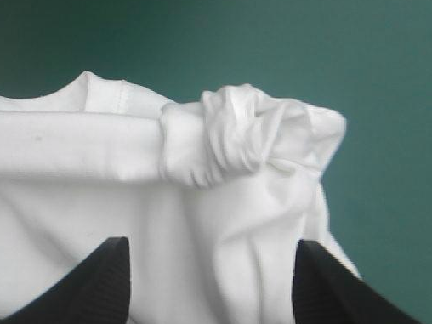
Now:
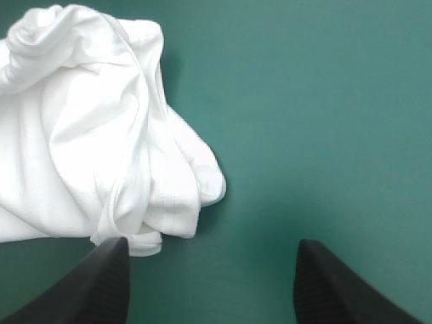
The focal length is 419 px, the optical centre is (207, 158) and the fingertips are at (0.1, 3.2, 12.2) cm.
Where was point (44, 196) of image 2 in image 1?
[166, 294]
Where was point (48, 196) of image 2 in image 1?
[172, 294]
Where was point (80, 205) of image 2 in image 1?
[233, 320]
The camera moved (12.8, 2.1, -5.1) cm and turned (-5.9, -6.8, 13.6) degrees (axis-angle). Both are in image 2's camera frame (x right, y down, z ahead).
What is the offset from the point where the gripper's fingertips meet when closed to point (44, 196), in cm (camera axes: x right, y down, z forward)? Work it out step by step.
Same point in image 1: (166, 294)
Lens distortion: small
Without the rotation = (166, 294) rotated by (5.9, 6.8, -13.6) degrees = (243, 248)
Shift in x = 243 − 44 = 199 px
Pixels from centre = 243 − 207 = 36 px
Depth = (focal length × move right − pixels from centre × move ahead) / shift = (419 × 12.8 − 36 × (-5.1)) / 199 = (5363.2 − (-183.6)) / 199 = 5546.8 / 199 = 27.9 cm
Right of the camera = (x − centre x) × depth / focal length = (44 − 207) × 27.9 / 419 = -10.9 cm
Down from the camera = (y − centre y) × depth / focal length = (196 − 158) × 27.9 / 419 = 2.5 cm
From the fingertips = (right, down, depth) − fingertips = (-10.9, 2.5, 27.9) − (0.1, 3.2, 12.2) = (-11.0, -0.7, 15.7) cm
If I closed now, would that point be between the fingertips? no
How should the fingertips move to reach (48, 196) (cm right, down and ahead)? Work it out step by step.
Same point in image 1: (172, 294)
Lens distortion: small
Without the rotation = (172, 294) rotated by (5.9, 6.8, -13.6) degrees = (249, 247)
Shift in x = 249 − 48 = 201 px
Pixels from centre = 249 − 207 = 42 px
Depth = (focal length × move right − pixels from centre × move ahead) / shift = (419 × 12.8 − 42 × (-5.1)) / 201 = (5363.2 − (-214.2)) / 201 = 5577.4 / 201 = 27.7 cm
Right of the camera = (x − centre x) × depth / focal length = (48 − 207) × 27.7 / 419 = -10.5 cm
Down from the camera = (y − centre y) × depth / focal length = (196 − 158) × 27.7 / 419 = 2.5 cm
From the fingertips = (right, down, depth) − fingertips = (-10.5, 2.5, 27.7) − (0.1, 3.2, 12.2) = (-10.6, -0.7, 15.5) cm
If I closed now, would that point be between the fingertips? no
